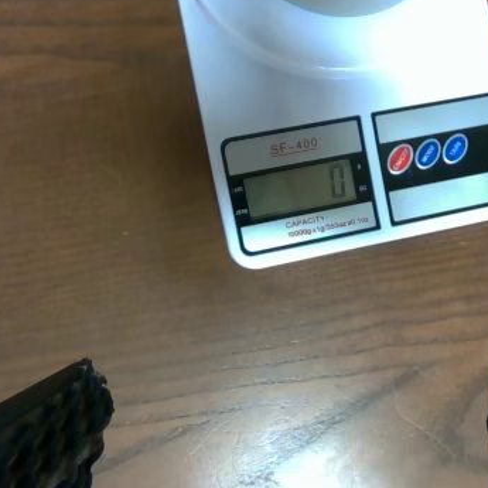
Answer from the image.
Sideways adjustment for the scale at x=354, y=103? It's 1 inch to the right.
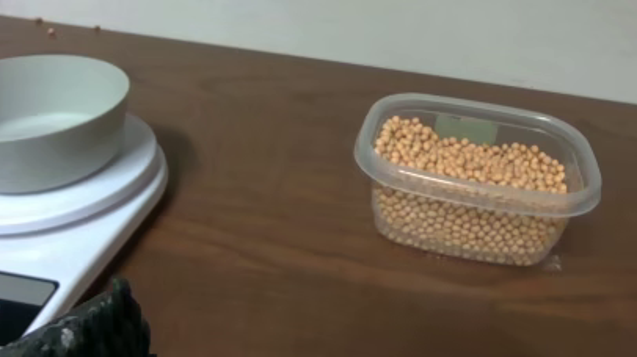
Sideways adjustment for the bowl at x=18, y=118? It's 10 inches to the left.
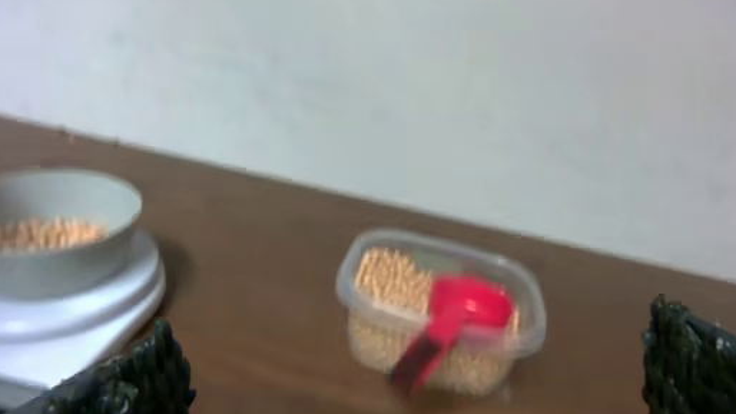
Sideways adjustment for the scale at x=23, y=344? It's 9 inches to the left.
